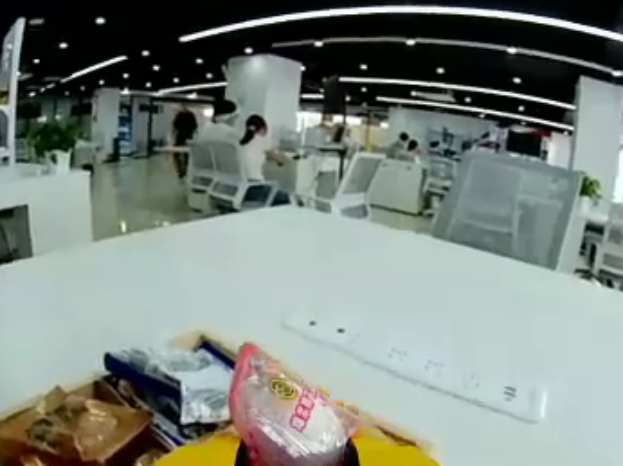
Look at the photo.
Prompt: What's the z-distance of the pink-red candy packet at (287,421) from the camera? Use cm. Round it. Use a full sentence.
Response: The camera is separated from the pink-red candy packet at (287,421) by 10 cm.

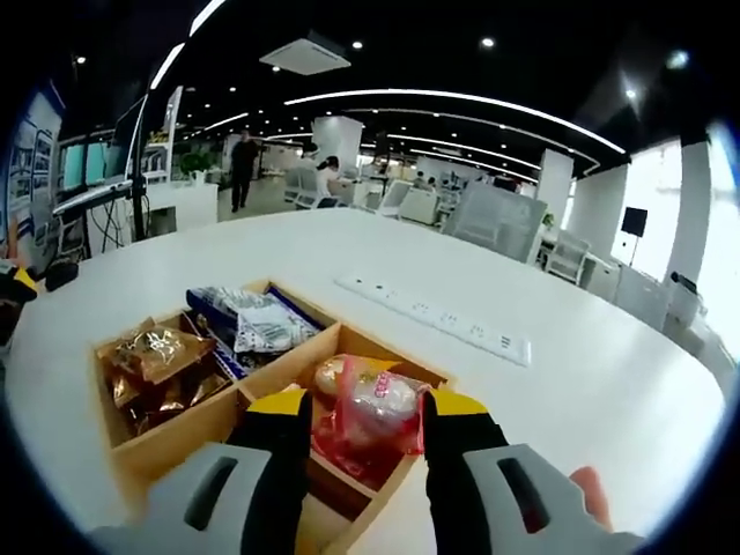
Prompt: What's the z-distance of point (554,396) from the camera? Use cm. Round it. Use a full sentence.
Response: The camera is separated from point (554,396) by 19 cm.

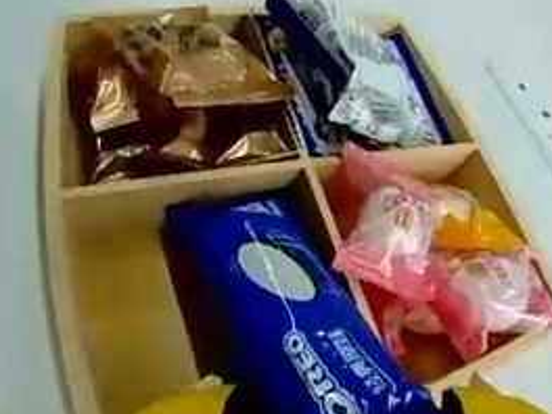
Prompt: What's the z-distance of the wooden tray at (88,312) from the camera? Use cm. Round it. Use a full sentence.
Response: The camera is separated from the wooden tray at (88,312) by 16 cm.

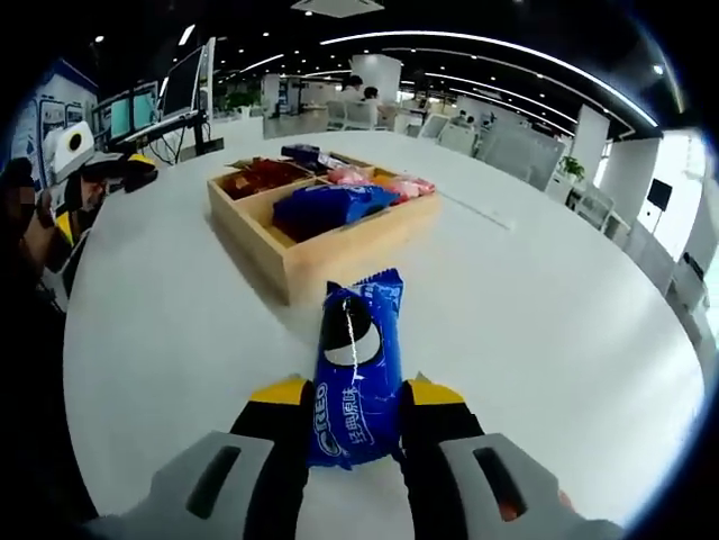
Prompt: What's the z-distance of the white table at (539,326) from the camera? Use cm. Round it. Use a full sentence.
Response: The camera is separated from the white table at (539,326) by 17 cm.

